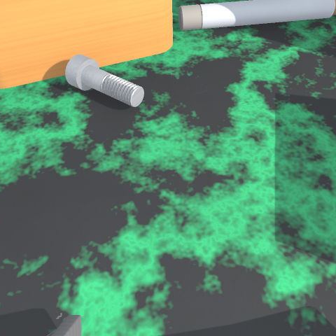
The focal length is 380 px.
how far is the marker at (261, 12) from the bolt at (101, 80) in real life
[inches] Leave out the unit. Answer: 5.0
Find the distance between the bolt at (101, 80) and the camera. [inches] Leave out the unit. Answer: 8.2
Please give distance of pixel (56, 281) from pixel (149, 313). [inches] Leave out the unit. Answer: 1.5
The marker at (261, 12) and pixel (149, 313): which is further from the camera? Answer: marker at (261, 12)
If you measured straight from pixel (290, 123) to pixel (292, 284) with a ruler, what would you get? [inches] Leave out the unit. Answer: 3.6
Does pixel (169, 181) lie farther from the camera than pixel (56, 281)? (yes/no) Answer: yes
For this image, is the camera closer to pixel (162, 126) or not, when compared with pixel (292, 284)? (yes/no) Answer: no
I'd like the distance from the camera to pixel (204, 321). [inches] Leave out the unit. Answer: 5.3
